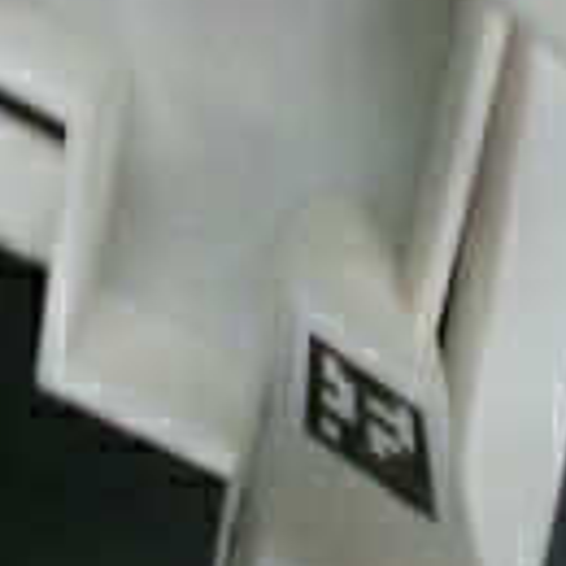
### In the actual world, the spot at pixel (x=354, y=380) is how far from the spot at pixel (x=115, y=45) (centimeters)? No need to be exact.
7 cm

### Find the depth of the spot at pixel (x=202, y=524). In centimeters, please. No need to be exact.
17 cm

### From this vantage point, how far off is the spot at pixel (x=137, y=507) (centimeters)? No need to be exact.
17 cm

